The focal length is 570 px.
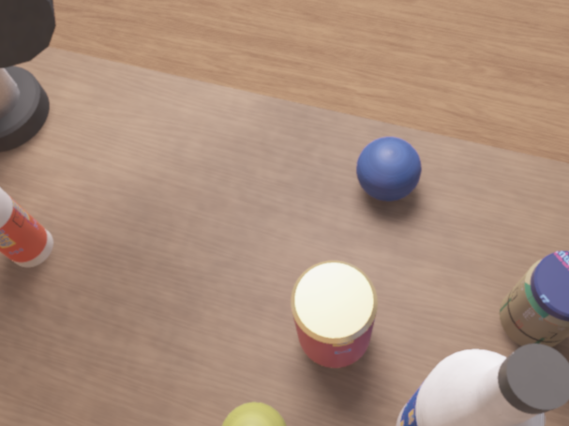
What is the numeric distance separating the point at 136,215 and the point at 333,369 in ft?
0.932

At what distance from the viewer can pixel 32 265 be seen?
2.109 feet

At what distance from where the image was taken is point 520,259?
60.4 cm

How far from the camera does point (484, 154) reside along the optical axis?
0.662 m

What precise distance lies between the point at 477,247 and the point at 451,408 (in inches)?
11.84

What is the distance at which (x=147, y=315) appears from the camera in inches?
23.98

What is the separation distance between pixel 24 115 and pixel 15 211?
0.568ft

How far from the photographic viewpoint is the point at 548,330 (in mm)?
498

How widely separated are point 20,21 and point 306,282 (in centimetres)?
29.4

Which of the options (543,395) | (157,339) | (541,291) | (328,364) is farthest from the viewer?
(157,339)

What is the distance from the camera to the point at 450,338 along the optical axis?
0.574 meters

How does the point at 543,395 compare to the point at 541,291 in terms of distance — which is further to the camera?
the point at 541,291

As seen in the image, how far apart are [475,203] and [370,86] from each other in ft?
3.085

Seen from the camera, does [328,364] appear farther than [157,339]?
No

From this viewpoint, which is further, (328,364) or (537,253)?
(537,253)

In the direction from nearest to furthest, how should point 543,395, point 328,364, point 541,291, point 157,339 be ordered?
point 543,395 → point 541,291 → point 328,364 → point 157,339

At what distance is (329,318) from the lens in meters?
0.480

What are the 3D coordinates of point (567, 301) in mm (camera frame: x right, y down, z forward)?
(231, 73, 469)

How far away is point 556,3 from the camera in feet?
5.225

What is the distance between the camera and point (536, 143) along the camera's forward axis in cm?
140.3

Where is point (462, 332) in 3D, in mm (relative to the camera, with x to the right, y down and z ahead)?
(178, 120, 575)

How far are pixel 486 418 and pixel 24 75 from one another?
66.8 centimetres

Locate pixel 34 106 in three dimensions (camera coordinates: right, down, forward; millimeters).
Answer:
(-309, -132, 705)
